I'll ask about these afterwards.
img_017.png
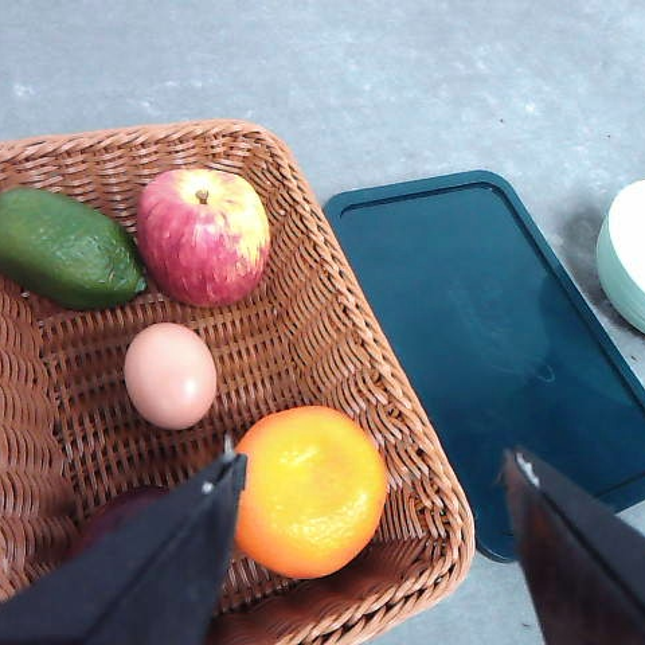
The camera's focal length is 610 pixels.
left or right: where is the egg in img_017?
Left

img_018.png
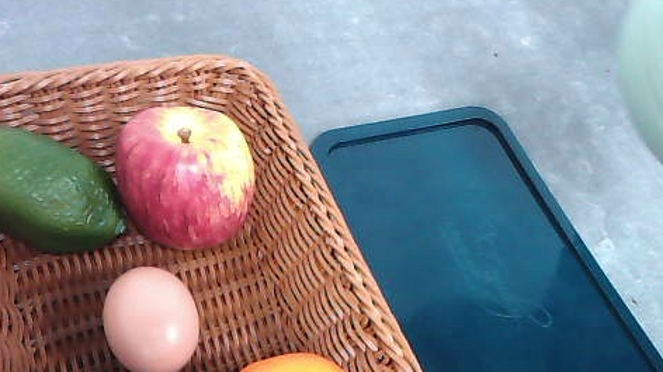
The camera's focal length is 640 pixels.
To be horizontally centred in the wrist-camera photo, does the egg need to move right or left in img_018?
Right

